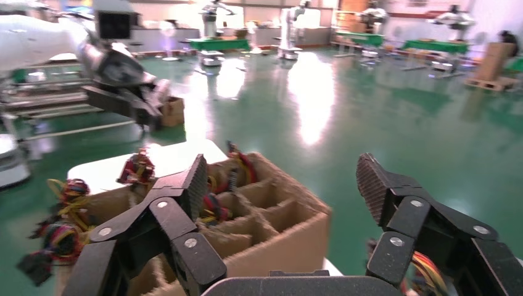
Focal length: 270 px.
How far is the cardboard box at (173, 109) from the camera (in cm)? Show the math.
Actual span ≈ 35.8 cm
Edges: (173, 97), (173, 126)
Apparent span = 126 - 97 = 29 px
Depth = focal length * actual span / apparent span = 270 * 35.8 / 29 = 333.3 cm
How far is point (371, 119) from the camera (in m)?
3.82
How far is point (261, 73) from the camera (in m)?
5.92
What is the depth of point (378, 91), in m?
5.02
